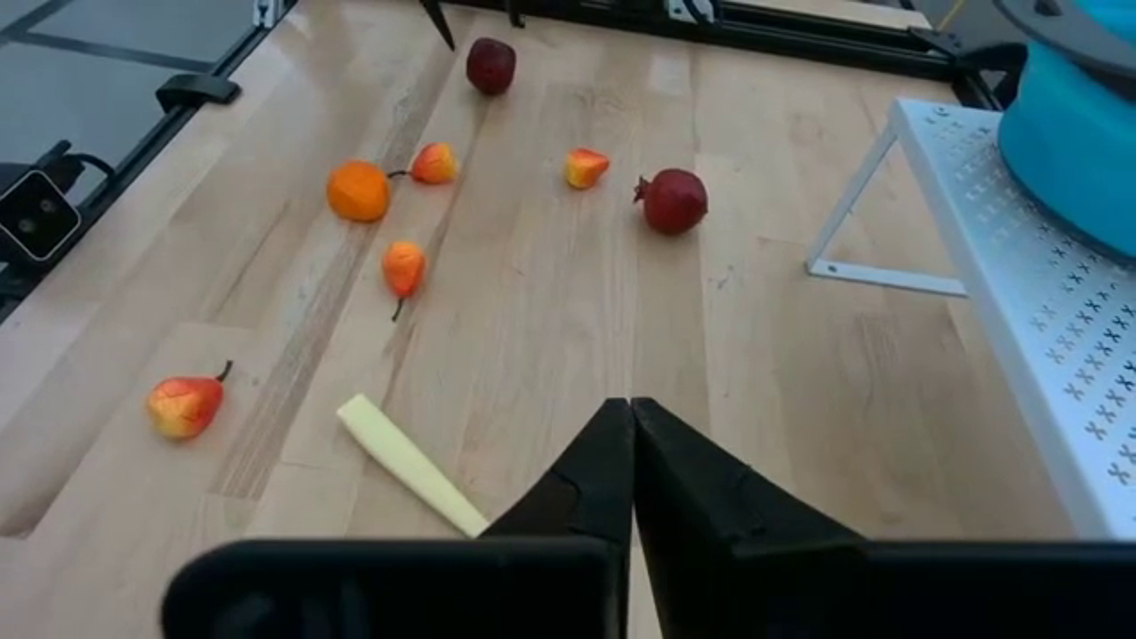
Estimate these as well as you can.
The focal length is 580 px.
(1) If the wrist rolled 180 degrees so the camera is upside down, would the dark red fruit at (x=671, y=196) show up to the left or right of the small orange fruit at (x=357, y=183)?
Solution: Left.
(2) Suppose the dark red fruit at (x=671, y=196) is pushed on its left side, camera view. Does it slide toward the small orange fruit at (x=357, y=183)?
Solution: No.
